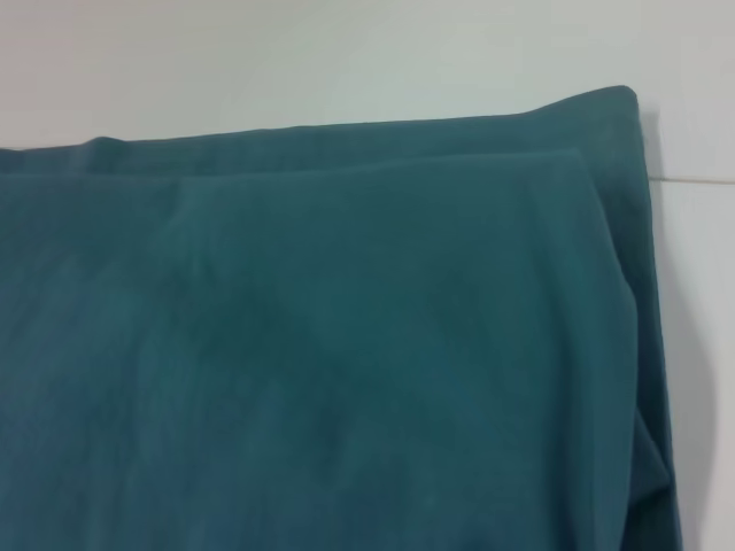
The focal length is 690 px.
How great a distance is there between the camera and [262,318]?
0.28 metres

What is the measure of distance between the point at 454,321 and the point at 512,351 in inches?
1.01

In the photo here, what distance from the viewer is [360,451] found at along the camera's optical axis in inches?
9.27

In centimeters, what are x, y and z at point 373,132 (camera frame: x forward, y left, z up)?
(35.7, 0.0, 7.5)

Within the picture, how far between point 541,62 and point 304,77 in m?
0.13

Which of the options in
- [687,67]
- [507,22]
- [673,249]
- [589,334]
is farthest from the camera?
[507,22]

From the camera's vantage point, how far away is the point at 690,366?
9.66 inches

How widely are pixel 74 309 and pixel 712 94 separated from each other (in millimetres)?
307

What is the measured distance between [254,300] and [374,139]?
114 millimetres

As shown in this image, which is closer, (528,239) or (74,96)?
(528,239)

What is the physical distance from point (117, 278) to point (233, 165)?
0.09 m

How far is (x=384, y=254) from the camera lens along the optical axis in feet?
0.95

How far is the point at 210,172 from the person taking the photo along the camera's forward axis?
1.177ft

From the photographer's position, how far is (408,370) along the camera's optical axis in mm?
253

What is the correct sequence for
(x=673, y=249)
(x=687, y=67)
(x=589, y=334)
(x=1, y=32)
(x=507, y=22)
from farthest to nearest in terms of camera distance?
1. (x=1, y=32)
2. (x=507, y=22)
3. (x=687, y=67)
4. (x=673, y=249)
5. (x=589, y=334)

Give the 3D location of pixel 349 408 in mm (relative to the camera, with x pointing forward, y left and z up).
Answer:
(248, 9, -46)

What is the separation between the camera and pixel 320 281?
287 mm

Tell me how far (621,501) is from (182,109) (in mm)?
314

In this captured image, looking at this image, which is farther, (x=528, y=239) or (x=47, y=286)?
(x=47, y=286)

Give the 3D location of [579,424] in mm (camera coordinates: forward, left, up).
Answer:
(226, -66, -47)

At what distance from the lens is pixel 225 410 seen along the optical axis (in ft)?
0.84

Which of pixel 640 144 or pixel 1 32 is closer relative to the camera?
pixel 640 144

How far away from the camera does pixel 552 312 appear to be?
25.4 cm
